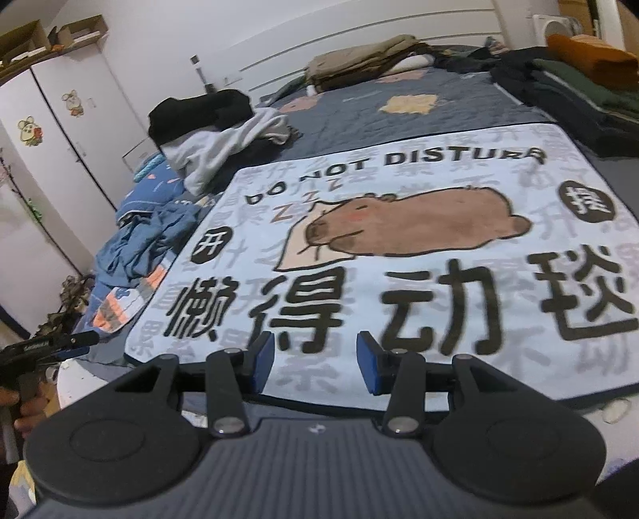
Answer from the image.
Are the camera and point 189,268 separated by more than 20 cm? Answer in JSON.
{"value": true}
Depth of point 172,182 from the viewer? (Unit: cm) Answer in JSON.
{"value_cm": 109.2}
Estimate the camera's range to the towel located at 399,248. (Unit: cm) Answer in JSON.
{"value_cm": 41.2}
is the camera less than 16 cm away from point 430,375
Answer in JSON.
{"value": true}
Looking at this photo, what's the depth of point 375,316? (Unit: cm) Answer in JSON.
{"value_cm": 34.6}
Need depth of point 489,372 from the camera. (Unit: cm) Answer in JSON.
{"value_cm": 7.4}
